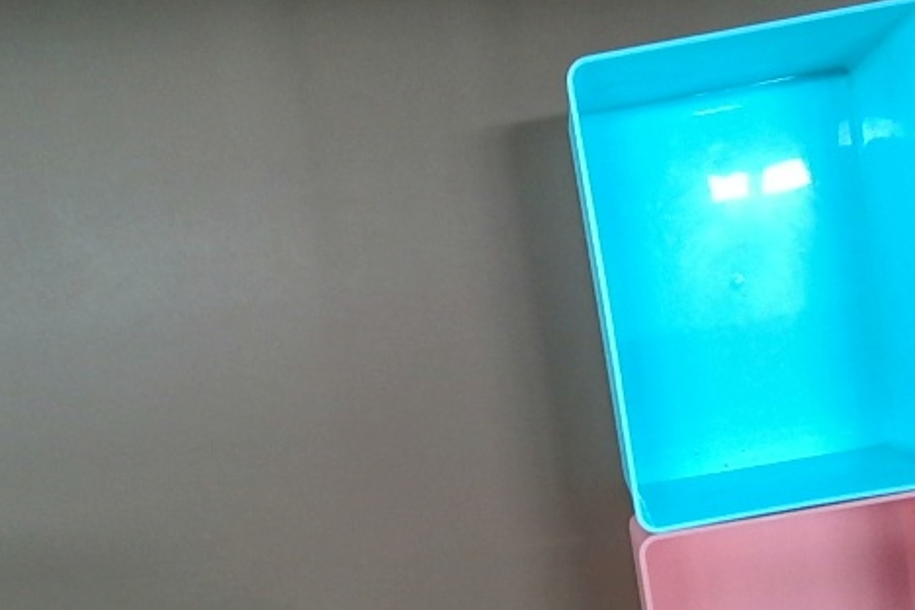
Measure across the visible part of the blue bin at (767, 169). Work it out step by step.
Actual span ≈ 32.8 cm
Edges: (746, 27), (822, 502)
Span in pixels = √((822 − 746)² + (502 − 27)²) = 481 px
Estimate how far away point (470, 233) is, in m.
0.602
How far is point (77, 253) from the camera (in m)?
0.611
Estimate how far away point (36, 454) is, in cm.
62.5
